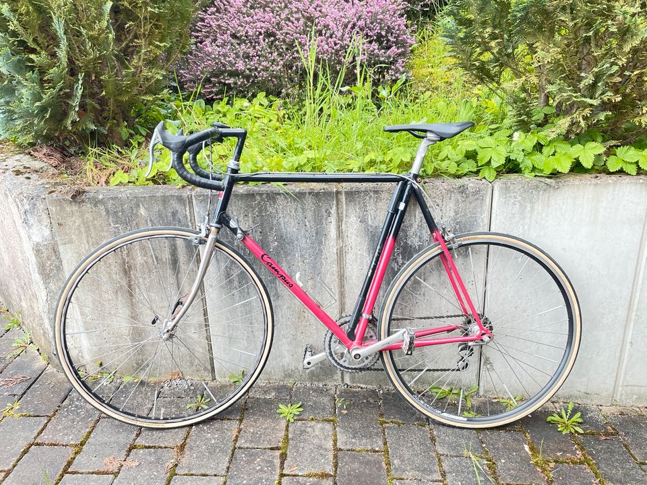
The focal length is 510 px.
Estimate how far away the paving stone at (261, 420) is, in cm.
273.8
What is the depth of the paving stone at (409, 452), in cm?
254.5
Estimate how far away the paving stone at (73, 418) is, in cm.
276.4
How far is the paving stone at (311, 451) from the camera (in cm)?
258.0
